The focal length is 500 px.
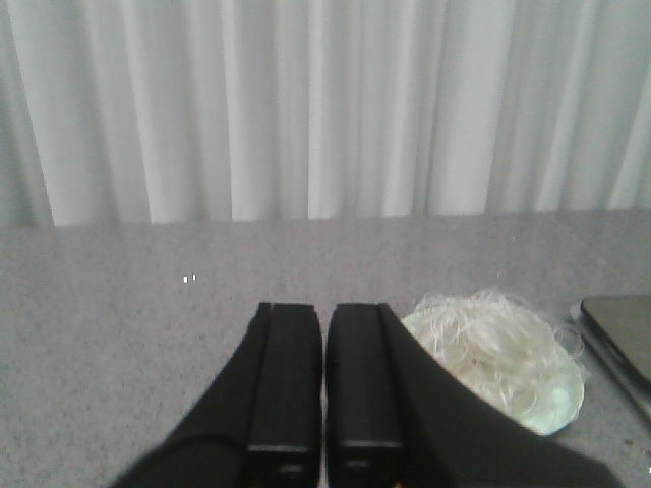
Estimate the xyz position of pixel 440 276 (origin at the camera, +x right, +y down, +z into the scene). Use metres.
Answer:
(0.154, 0.073, 0.672)

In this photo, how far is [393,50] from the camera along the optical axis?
2.434 feet

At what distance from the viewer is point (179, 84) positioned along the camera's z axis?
756mm

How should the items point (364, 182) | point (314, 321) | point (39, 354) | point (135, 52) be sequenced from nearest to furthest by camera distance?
point (314, 321) < point (39, 354) < point (135, 52) < point (364, 182)

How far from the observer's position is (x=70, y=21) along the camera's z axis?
70.9 centimetres

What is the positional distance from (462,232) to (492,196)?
0.12m

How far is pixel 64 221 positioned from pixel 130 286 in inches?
9.92

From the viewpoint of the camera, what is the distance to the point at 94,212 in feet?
2.72

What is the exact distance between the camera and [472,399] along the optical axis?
7.7 centimetres

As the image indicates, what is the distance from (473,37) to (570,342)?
454mm

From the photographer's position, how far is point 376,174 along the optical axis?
83.7 centimetres

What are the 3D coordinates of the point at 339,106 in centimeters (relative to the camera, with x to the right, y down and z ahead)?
(2.0, -17.9, 77.5)

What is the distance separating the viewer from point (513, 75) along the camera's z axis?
30.93 inches

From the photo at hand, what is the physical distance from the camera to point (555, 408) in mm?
425

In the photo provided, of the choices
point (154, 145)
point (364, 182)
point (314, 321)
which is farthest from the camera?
point (364, 182)

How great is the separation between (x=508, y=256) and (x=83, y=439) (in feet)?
1.87

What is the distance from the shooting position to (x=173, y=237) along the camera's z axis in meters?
0.78

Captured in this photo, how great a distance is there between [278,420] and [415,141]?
2.535 ft

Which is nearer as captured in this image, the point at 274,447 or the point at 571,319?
the point at 274,447

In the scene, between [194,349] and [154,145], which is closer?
[194,349]

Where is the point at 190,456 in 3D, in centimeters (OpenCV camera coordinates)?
(-1.8, 3.1, 6.6)

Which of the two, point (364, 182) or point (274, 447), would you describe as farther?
point (364, 182)

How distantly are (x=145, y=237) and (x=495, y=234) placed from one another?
549 mm
